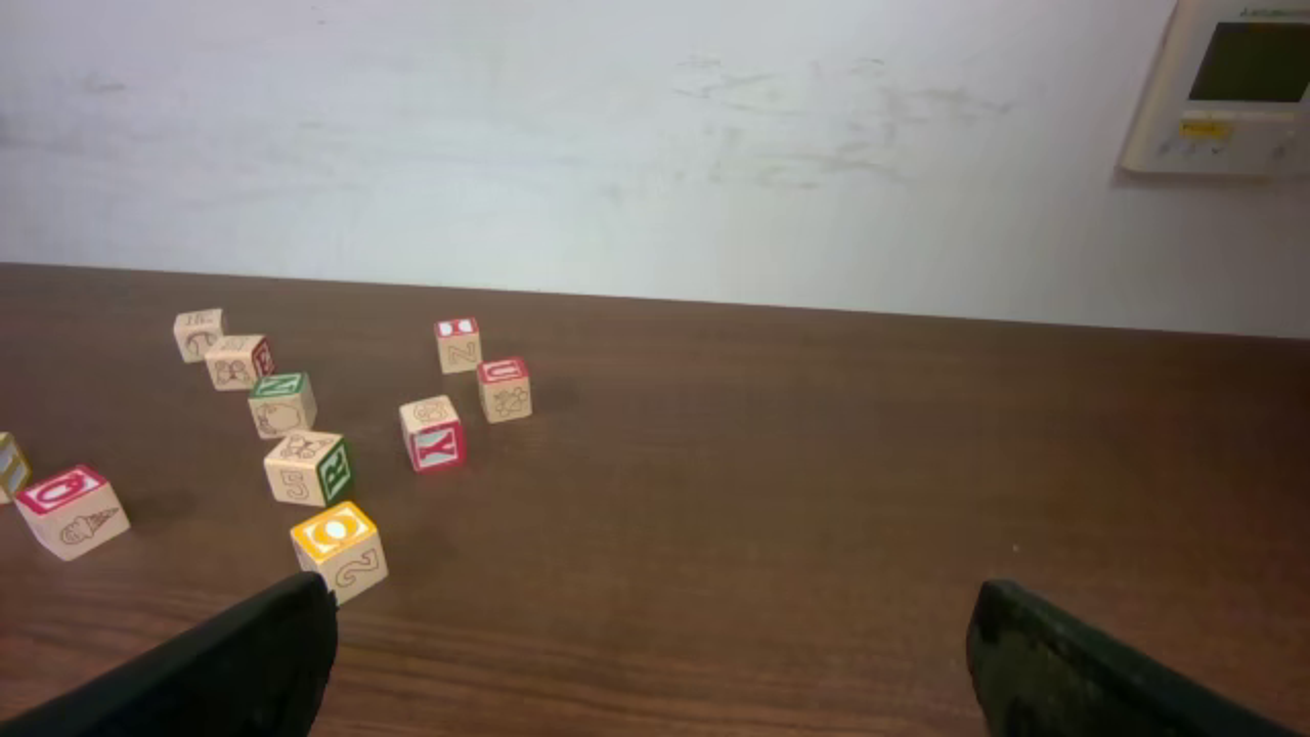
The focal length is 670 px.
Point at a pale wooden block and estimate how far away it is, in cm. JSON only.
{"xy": [334, 539], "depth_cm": 30.3}
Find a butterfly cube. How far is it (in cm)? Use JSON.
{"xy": [308, 463], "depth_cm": 35.2}
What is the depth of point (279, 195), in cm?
61.8
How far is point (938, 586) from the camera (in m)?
0.328
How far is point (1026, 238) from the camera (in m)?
0.576
